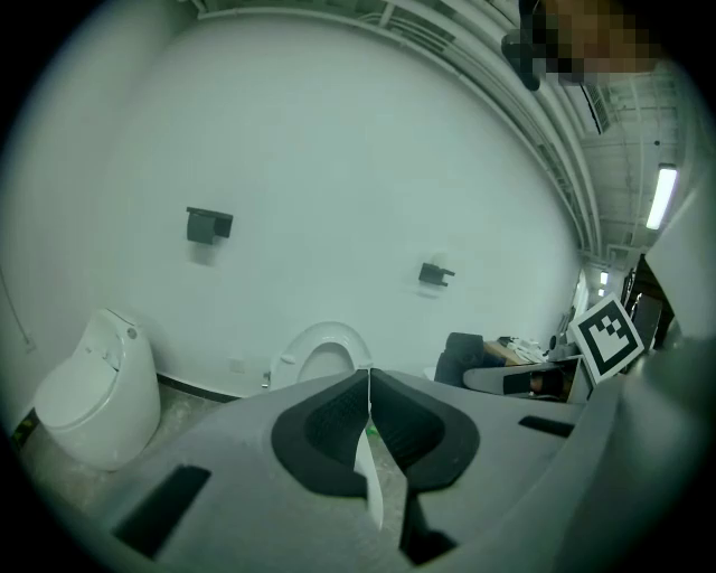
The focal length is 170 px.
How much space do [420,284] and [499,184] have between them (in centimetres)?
102.7

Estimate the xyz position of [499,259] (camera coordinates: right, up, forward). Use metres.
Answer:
(1.046, 0.215, 1.102)

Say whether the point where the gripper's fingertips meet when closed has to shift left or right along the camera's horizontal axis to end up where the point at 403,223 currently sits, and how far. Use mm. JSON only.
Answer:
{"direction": "right", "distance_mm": 192}

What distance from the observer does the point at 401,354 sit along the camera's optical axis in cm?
102.7

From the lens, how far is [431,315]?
102.2cm

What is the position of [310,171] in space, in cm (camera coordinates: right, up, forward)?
(-24.0, 51.2, 65.0)

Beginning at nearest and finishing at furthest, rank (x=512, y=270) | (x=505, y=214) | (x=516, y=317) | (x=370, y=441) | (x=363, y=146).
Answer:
(x=363, y=146) < (x=370, y=441) < (x=505, y=214) < (x=512, y=270) < (x=516, y=317)

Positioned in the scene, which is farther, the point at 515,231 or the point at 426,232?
the point at 515,231

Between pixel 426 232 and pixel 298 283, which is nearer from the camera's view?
pixel 298 283

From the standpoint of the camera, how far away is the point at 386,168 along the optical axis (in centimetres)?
73.5

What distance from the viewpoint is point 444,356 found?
200mm

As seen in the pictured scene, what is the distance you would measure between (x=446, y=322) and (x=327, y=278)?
2.772 feet

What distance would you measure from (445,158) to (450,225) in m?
0.411

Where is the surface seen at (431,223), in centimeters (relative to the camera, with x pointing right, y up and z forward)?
(37.0, 35.2, 87.1)

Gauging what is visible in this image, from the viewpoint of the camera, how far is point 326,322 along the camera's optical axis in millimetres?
536

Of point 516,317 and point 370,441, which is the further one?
point 516,317

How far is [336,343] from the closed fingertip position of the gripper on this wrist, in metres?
0.451

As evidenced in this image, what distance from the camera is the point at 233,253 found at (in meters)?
0.638

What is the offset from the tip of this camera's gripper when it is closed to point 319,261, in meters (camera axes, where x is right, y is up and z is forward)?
(-0.215, 0.170, 0.649)

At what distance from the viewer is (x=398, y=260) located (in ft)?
2.855

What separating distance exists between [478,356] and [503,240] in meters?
1.389

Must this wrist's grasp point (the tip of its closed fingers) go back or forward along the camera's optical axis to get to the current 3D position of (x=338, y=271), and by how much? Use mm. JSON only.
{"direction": "forward", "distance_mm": 685}

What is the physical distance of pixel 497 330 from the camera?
4.307ft

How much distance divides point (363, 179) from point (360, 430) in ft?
2.859

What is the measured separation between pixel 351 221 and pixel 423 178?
47.1 centimetres

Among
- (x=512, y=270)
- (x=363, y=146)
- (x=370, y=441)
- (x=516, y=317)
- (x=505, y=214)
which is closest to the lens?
(x=363, y=146)

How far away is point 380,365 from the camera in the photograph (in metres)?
1.005
